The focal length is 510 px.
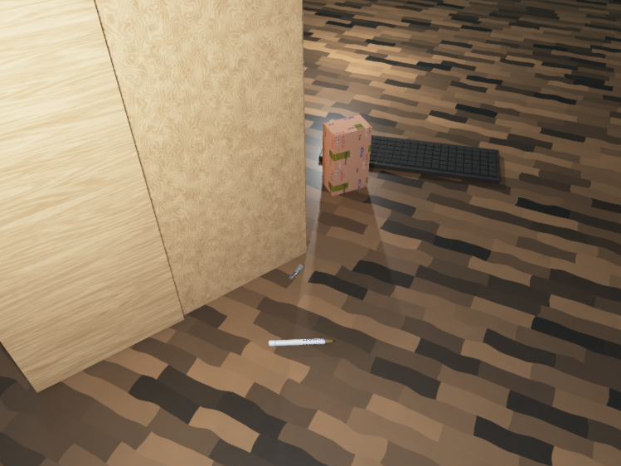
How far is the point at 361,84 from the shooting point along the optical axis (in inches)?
62.13

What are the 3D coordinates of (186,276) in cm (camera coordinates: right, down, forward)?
(-21.2, 7.5, 87.2)

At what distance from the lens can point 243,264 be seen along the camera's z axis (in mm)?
942

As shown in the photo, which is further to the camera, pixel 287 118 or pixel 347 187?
pixel 347 187

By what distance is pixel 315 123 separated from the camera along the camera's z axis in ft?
4.626

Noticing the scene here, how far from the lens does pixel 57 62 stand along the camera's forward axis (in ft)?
1.818

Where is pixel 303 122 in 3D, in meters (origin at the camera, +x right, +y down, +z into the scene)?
(-0.011, -0.182, 0.836)

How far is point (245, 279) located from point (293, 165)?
9.67 inches

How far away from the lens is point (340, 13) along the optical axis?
2028 mm

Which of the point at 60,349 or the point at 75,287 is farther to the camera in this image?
the point at 60,349

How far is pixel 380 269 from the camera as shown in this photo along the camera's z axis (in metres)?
1.004

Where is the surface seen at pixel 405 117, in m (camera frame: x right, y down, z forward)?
(0.268, -0.325, 1.432)

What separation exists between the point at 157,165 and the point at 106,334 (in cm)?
30.5

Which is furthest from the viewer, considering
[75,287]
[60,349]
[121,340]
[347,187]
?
[347,187]

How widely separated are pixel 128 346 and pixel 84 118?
42.3 centimetres

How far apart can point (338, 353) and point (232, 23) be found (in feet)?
1.762

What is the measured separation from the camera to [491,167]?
48.19 inches

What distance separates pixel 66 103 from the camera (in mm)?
584

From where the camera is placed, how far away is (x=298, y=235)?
39.16 inches

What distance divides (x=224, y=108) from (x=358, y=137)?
431 millimetres

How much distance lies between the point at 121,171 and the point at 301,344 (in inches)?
16.12

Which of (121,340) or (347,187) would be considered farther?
(347,187)

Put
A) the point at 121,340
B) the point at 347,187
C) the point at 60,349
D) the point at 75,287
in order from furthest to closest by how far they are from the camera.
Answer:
1. the point at 347,187
2. the point at 121,340
3. the point at 60,349
4. the point at 75,287
